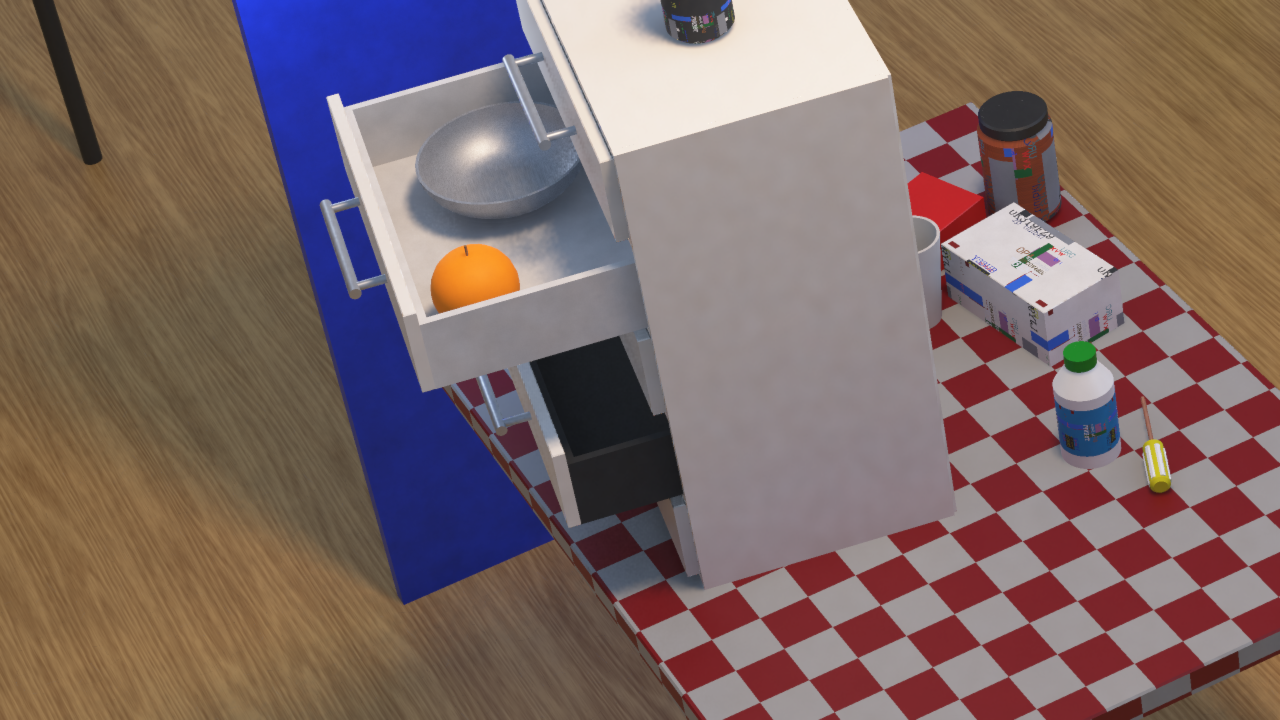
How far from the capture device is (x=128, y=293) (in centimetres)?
503.9

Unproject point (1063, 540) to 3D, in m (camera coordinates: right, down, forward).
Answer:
(0.384, 0.164, 3.392)

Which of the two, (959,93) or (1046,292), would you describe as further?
(959,93)

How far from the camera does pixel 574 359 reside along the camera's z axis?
3544mm

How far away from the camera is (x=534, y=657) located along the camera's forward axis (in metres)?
4.336

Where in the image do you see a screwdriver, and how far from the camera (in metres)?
[1155,459], 3.428 metres

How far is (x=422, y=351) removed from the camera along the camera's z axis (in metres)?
3.202

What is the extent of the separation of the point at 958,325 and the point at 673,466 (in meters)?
0.442

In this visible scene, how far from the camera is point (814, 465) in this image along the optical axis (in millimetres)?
3368

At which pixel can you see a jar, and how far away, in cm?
(1018,154), 370.2 cm

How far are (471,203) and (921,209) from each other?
0.578 m

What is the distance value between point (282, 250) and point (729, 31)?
190.8cm

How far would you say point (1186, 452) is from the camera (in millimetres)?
3458

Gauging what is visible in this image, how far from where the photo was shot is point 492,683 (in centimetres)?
431.3

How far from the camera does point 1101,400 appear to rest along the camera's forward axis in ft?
11.210

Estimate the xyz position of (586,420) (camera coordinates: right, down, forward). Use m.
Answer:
(-0.050, 0.056, 3.469)

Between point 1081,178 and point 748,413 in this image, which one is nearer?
point 748,413

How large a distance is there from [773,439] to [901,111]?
1.794 meters

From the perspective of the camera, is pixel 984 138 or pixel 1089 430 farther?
pixel 984 138
